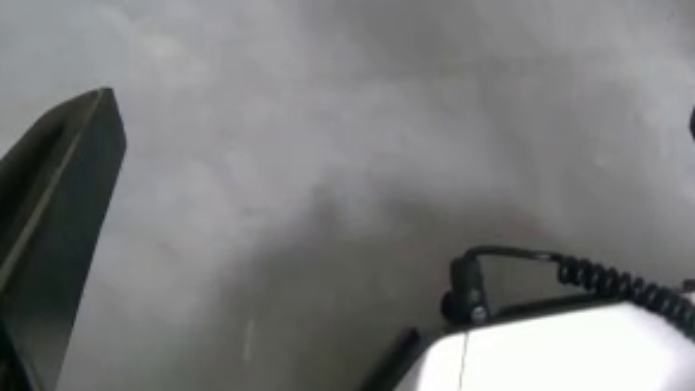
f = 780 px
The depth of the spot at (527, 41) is eighty-three centimetres.
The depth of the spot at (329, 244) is seventy-seven centimetres.
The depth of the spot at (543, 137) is eighty-two centimetres.
